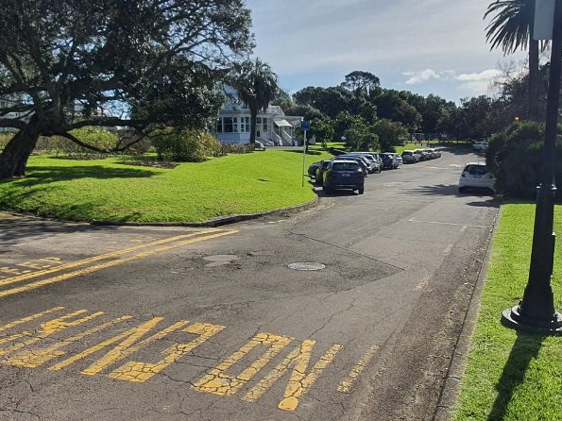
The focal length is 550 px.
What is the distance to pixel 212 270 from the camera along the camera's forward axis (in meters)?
9.40

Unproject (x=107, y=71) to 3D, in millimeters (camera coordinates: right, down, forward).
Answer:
(-6114, -4927, 18975)

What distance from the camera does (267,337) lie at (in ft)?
20.3

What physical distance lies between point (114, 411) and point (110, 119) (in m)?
22.3

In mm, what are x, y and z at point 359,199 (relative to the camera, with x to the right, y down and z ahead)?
(3327, -496, 23073)

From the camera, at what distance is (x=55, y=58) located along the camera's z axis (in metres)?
20.8

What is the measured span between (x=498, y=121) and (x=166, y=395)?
185ft

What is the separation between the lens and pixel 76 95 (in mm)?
20368

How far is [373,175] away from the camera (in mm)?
41070

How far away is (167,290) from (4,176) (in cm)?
1555

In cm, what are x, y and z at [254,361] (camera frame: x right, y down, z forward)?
(-26, 148, 554)

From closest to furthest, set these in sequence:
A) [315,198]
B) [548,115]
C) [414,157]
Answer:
[548,115] < [315,198] < [414,157]

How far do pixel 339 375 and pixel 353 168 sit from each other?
2080 cm

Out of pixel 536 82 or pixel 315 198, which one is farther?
pixel 536 82

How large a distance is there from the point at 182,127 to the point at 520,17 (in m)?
26.3

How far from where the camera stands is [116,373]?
5159 millimetres

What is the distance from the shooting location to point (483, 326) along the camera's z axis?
6.34 metres

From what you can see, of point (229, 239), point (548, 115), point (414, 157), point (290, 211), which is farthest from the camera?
point (414, 157)

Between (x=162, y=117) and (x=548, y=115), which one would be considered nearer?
(x=548, y=115)

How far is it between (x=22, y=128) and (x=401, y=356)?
19.8 meters

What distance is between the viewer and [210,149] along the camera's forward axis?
4116 cm

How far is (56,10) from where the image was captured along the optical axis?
17.2m

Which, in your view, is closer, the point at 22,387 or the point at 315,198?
the point at 22,387
